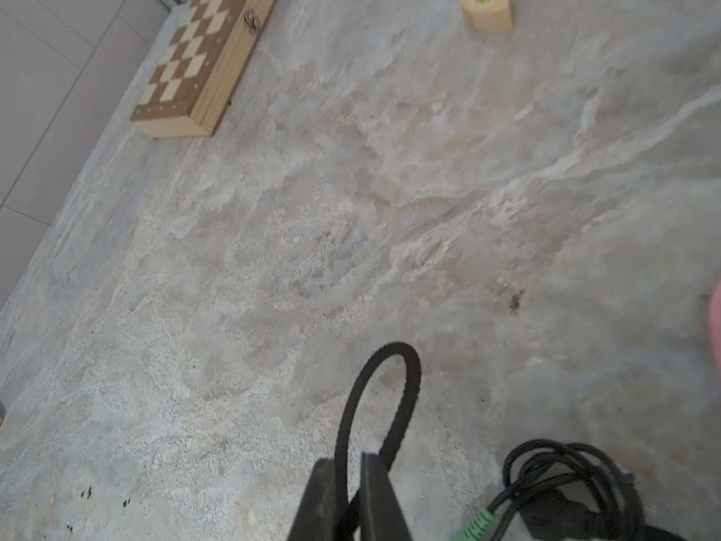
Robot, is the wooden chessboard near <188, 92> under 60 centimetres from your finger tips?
yep
